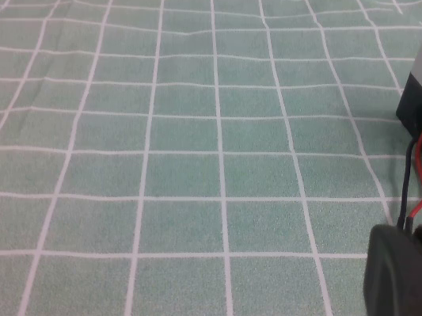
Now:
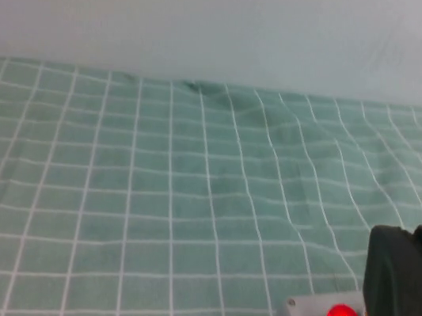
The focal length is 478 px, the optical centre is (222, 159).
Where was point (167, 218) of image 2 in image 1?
[258, 15]
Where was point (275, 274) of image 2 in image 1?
[398, 57]
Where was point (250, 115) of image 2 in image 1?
out of view
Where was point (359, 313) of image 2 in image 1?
out of view
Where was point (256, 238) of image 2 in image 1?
[369, 25]
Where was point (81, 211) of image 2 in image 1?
[162, 8]
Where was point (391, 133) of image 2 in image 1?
out of view
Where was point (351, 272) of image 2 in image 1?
out of view
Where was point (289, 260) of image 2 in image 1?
[411, 44]
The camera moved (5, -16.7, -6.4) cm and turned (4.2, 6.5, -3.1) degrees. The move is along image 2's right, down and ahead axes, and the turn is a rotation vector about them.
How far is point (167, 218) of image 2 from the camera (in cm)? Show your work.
Same point in image 1: (258, 15)
Lens distortion: small
Corrected for the turn = (258, 15) rotated by (-4.2, -6.5, 3.1) degrees = (210, 53)
Disparity in y = 53 - 218 = -165 px
Pixels from centre = 53 - 159 = -106 px
Depth = (focal length × move down - pixels from centre × move ahead) / disparity = (478 × (-16.7) - (-106) × (-6.4)) / (-165) = (-7982.6 - 678.4) / (-165) = -8661 / (-165) = 52.5 cm
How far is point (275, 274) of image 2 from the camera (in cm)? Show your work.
Same point in image 1: (398, 57)
Lens distortion: small
Corrected for the turn = (398, 57) rotated by (-4.2, -6.5, 3.1) degrees = (341, 104)
Disparity in y = 104 - 274 = -170 px
Pixels from centre = 104 - 159 = -55 px
Depth = (focal length × move down - pixels from centre × move ahead) / disparity = (478 × (-16.7) - (-55) × (-6.4)) / (-170) = (-7982.6 - 352) / (-170) = -8334.6 / (-170) = 49.0 cm
